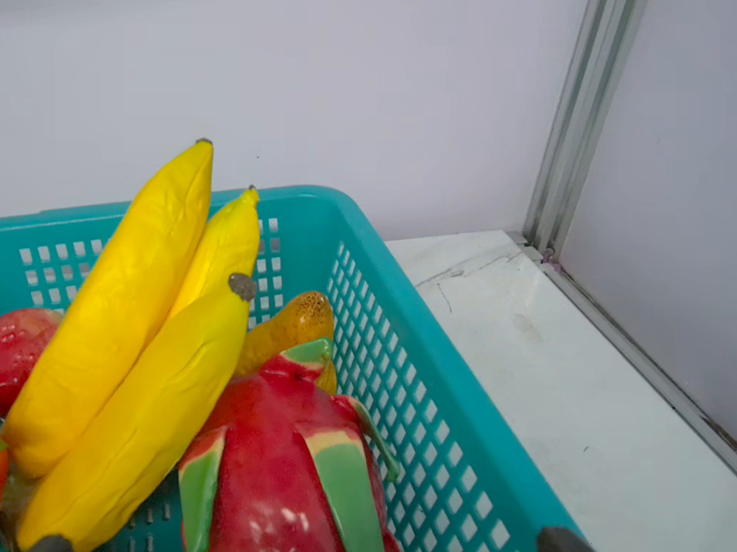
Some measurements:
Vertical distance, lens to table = 254 millimeters.
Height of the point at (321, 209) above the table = 97 millimeters.
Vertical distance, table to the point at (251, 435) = 92 millimeters.
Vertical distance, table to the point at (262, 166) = 70 millimeters.
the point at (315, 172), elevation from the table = 61 millimeters.
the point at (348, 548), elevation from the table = 78 millimeters.
